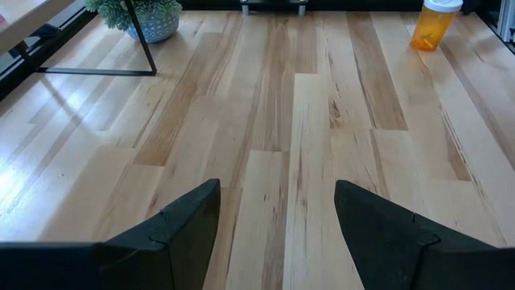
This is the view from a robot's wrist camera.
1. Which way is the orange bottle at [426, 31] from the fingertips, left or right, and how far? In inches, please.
Right: 9.4 in.
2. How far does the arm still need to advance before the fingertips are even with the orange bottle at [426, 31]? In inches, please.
12.8 in.
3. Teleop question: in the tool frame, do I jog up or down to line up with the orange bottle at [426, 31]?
Up.
